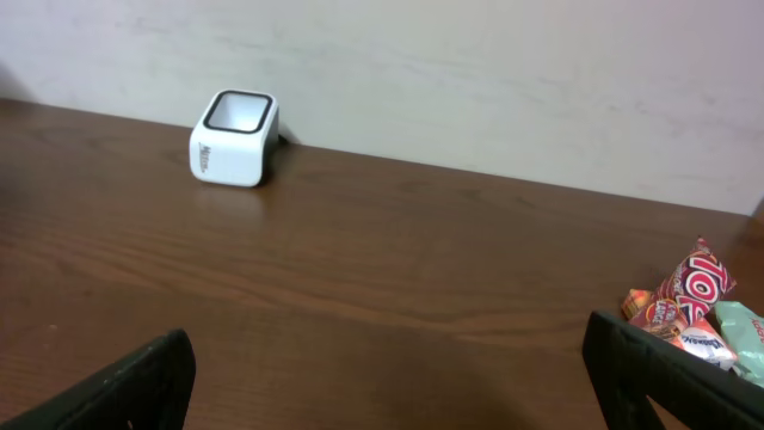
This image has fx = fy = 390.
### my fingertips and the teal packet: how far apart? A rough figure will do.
0.39m

